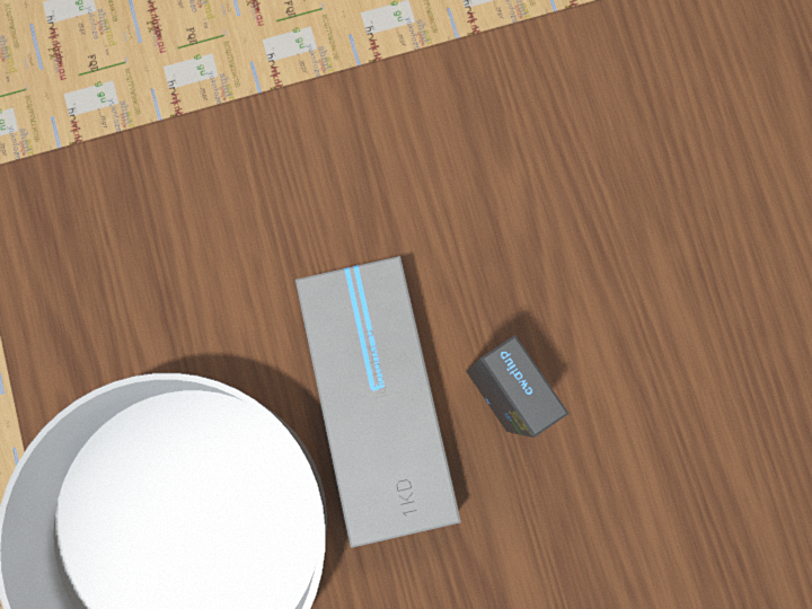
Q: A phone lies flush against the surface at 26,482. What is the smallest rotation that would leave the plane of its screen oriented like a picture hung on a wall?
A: 5 deg
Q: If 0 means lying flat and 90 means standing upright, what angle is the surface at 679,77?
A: 0 deg
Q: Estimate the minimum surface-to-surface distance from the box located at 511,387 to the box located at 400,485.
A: 1.6 cm
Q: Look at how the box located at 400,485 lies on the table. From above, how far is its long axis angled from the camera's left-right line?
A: 77 deg
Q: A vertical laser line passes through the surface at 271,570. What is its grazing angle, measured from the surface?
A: 90 deg
